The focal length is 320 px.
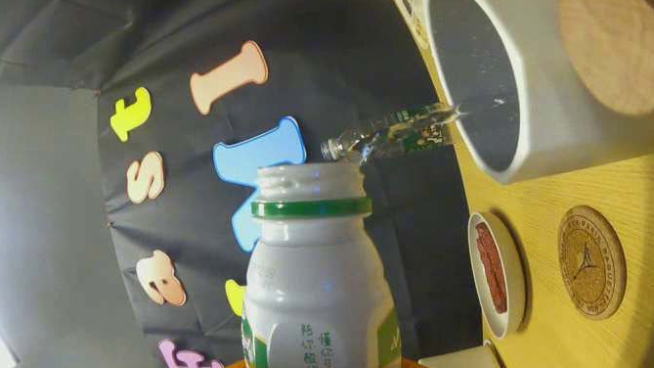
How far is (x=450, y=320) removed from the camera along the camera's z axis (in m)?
0.623

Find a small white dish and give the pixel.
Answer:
(498, 272)

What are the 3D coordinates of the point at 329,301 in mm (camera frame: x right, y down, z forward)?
(1, 38, 84)

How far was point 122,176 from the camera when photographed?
0.890m

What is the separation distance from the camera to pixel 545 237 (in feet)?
0.786

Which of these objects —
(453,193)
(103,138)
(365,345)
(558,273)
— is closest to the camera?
(365,345)

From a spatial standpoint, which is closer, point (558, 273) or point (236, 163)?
point (558, 273)

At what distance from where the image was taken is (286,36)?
2.377 feet

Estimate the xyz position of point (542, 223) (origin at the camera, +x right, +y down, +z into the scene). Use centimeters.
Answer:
(19.7, 3.3, 24.5)

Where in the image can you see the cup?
(535, 94)

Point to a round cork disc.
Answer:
[618,45]

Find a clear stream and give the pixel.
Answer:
[393, 133]

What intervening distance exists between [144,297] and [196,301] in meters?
0.245

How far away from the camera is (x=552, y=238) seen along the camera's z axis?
225mm

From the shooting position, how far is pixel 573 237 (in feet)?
0.603

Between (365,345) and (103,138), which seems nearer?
(365,345)

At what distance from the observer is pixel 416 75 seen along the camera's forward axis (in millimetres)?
649

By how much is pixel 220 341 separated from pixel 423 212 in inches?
27.84

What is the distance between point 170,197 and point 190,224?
111mm

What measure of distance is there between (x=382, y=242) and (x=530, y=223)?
1.352 feet

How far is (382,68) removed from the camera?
668 mm

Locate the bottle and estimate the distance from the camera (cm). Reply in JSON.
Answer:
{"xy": [320, 329], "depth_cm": 8.2}
